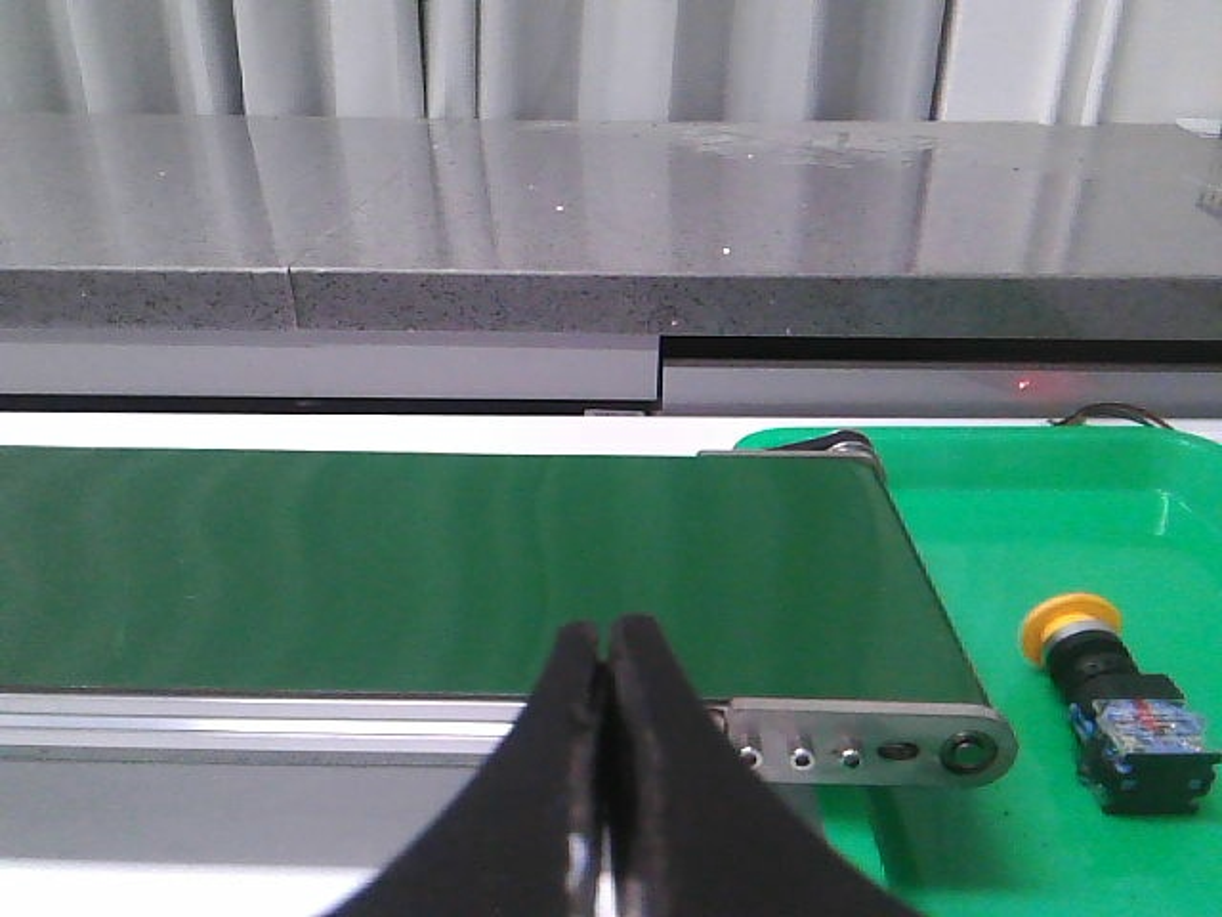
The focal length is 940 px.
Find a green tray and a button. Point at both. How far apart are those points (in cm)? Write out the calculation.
Green tray: at (1070, 518), depth ≈ 49.3 cm
Button: at (1112, 698), depth ≈ 33.0 cm
Difference in the image plane ≈ 8.2 cm
Depth difference = 49.3 - 33.0 = 16.3 cm
Straight-line distance = √(difference in the image plane² + depth difference²) = √(8.2² + 16.3²) = 18.2 cm
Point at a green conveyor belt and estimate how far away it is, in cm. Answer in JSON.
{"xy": [461, 562], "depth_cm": 33.7}
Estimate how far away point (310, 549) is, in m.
0.344
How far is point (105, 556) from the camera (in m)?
0.340
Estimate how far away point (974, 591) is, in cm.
43.8
